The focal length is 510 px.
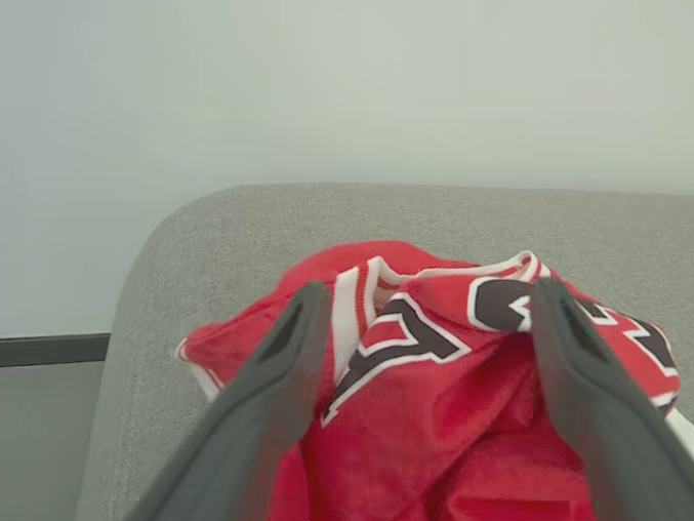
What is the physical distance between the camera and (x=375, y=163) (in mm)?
529

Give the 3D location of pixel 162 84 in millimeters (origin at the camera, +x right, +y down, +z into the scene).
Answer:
(-155, -151, 455)

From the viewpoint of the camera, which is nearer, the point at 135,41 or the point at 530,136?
the point at 135,41

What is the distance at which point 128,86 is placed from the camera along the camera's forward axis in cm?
45.2

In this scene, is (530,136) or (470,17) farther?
(530,136)

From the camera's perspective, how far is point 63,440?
52.7cm

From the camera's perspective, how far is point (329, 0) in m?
0.416

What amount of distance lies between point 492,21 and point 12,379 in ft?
1.982

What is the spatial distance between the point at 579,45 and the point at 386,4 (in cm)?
18.4

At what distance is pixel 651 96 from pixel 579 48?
0.355ft

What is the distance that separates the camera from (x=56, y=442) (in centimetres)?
52.5

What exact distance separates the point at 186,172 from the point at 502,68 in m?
0.321

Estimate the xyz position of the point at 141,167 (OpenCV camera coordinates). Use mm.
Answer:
(-193, -89, 510)

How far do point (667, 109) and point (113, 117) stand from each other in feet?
1.791

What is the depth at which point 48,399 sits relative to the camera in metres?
0.558

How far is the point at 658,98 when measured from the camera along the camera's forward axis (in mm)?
494

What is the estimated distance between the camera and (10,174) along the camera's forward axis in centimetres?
50.1

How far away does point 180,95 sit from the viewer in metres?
0.462

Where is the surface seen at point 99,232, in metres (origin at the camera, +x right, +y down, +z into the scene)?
(-0.255, -0.030, 0.558)

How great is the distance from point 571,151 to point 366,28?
0.263m

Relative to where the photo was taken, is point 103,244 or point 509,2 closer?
point 509,2
